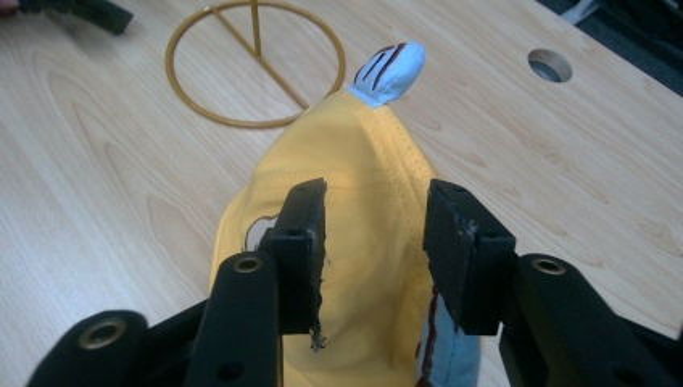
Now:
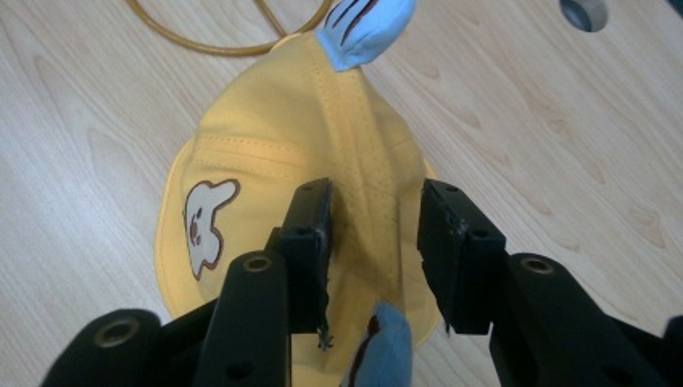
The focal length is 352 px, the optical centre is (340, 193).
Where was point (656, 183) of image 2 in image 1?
[656, 198]
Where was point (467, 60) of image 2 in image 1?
[463, 113]
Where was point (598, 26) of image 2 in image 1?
[566, 78]
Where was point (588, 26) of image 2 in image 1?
[557, 78]
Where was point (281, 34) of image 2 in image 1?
[303, 107]
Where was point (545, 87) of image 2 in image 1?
[534, 128]
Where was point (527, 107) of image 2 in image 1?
[522, 145]
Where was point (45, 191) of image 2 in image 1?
[110, 252]
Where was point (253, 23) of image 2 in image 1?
[280, 101]
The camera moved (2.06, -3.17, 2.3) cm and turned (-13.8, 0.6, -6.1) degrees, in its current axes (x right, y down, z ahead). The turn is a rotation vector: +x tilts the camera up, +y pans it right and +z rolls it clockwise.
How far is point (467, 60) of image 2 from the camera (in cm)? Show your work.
In image 1: (463, 113)
Lens distortion: small
Corrected for the turn = (463, 113) rotated by (13.8, -0.6, 6.1) degrees = (482, 33)
Parallax in y = 33 − 60 = -27 px
Pixels from centre = 33 − 193 = -160 px
Depth = (focal length × move down − pixels from centre × move ahead) / parallax = (352 × (-3.17) − (-160) × 2.3) / (-27) = (-1115.84 − (-368)) / (-27) = -747.84 / (-27) = 27.7 cm
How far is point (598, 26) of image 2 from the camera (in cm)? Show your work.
In image 1: (566, 78)
Lens distortion: small
Corrected for the turn = (566, 78) rotated by (13.8, -0.6, 6.1) degrees = (602, 4)
Parallax in y = 4 − 26 = -22 px
Pixels from centre = 4 − 193 = -189 px
Depth = (focal length × move down − pixels from centre × move ahead) / parallax = (352 × (-3.17) − (-189) × 2.3) / (-22) = (-1115.84 − (-434.7)) / (-22) = -681.14 / (-22) = 31.0 cm
